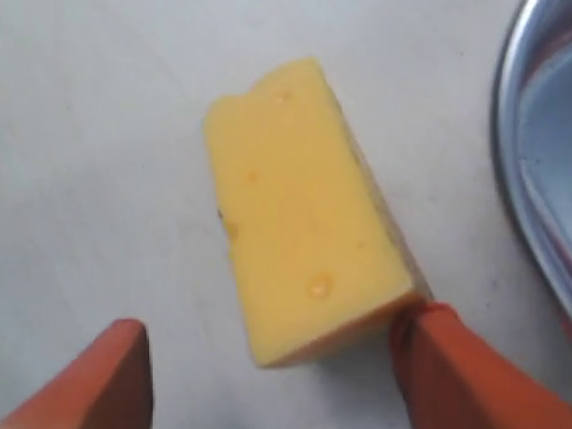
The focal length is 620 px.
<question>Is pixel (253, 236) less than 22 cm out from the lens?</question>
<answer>yes</answer>
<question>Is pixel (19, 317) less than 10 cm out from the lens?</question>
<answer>no</answer>
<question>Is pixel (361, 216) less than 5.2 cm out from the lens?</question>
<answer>no</answer>
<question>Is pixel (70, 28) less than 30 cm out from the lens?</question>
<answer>yes</answer>
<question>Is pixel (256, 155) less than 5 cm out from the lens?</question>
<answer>no</answer>
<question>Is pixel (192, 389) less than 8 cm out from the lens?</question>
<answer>no</answer>
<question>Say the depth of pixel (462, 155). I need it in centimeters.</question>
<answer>14.7 cm</answer>
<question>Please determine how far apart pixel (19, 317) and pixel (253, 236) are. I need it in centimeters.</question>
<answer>8.7 cm</answer>
